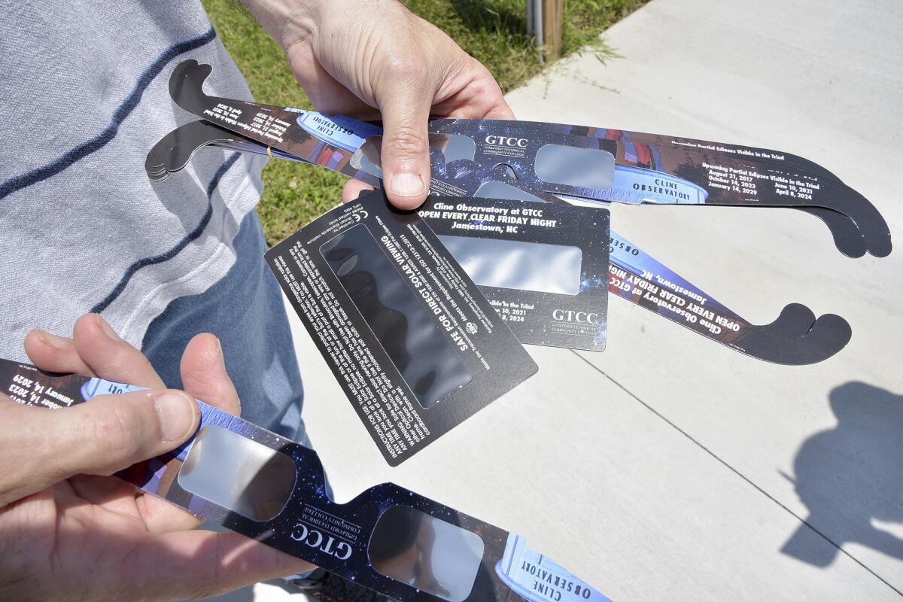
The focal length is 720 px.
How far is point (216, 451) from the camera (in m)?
0.33
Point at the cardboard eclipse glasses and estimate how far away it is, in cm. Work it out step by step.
Location: (497, 180)
Edges: (172, 93), (849, 331)
Span in pixels = sqrt((849 - 172)^2 + (331 - 93)^2) = 718 px
True span ≈ 36.0 cm
Depth = focal length * true span / span in pixels = 720 * 36.0 / 718 = 36.1 cm
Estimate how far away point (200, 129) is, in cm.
36.8
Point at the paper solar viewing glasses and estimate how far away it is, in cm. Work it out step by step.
Location: (568, 180)
Edges: (172, 93), (882, 256)
Span in pixels = sqrt((882 - 172)^2 + (256 - 93)^2) = 728 px
True span ≈ 37.0 cm
Depth = focal length * true span / span in pixels = 720 * 37.0 / 728 = 36.6 cm
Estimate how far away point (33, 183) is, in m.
0.28
